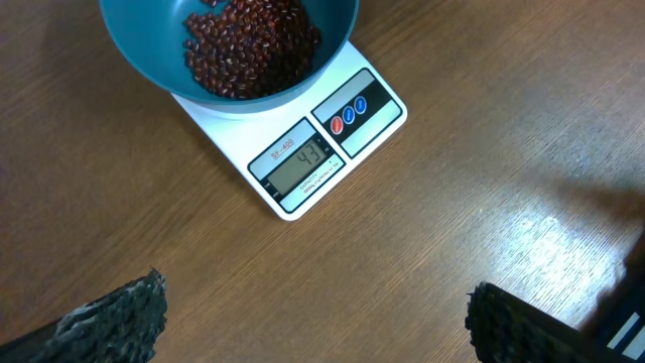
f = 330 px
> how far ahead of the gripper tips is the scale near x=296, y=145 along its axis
approx. 20.0 cm
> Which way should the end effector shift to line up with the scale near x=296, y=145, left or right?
left
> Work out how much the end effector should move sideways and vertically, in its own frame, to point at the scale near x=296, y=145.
2.3 cm to the left, then 2.5 cm down
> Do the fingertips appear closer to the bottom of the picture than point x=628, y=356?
no
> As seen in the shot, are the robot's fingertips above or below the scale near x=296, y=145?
below
